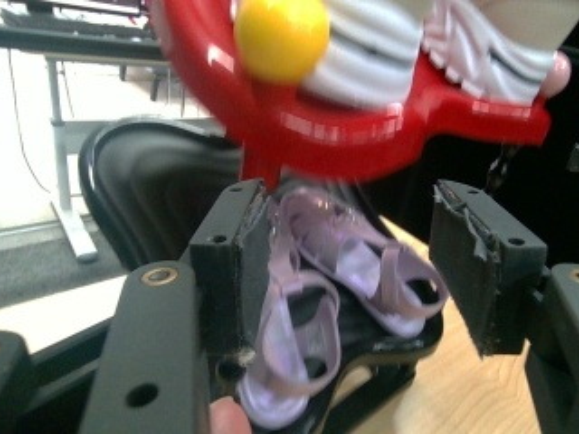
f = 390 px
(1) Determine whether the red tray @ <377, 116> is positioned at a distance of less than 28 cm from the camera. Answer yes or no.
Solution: yes
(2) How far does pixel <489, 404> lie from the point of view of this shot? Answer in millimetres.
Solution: around 427 mm
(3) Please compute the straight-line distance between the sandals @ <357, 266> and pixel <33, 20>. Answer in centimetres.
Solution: around 140.9 cm
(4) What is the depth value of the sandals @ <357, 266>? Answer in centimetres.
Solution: around 35.8 cm
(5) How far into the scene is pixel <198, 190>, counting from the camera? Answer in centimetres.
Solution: around 35.5 cm
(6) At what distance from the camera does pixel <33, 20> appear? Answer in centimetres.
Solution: around 127.8 cm
